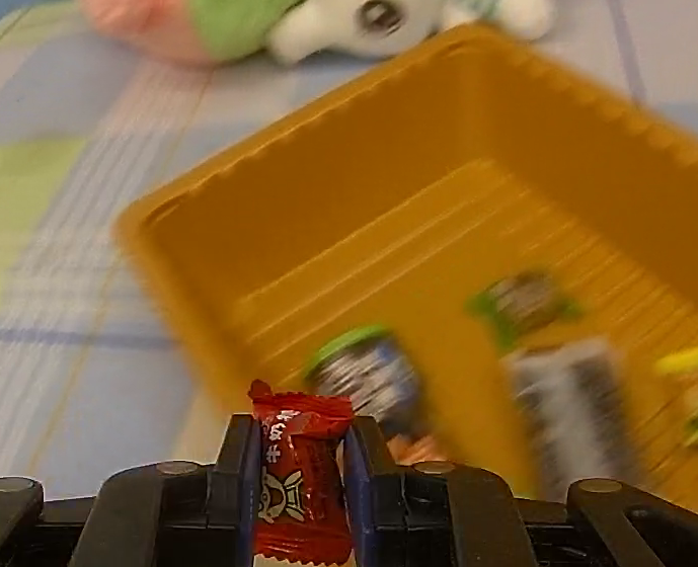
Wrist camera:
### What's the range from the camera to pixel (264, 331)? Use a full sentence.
Pixel (264, 331) is at a depth of 0.352 metres.

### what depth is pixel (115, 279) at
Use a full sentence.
The distance from the camera to pixel (115, 279) is 0.404 metres.

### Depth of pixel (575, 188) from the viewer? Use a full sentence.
From the lens, pixel (575, 188) is about 0.346 metres away.

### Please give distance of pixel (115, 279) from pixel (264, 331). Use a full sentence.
In the real scene, pixel (115, 279) and pixel (264, 331) are separated by 0.105 metres, point to point.

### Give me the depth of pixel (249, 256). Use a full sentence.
The camera is separated from pixel (249, 256) by 0.360 metres.

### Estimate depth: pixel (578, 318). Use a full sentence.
The distance from the camera to pixel (578, 318) is 0.319 metres.

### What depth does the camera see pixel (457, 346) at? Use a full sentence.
Measured from the camera, pixel (457, 346) is 0.324 metres away.

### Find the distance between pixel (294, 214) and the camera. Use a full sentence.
Pixel (294, 214) appears at a camera distance of 0.363 metres.

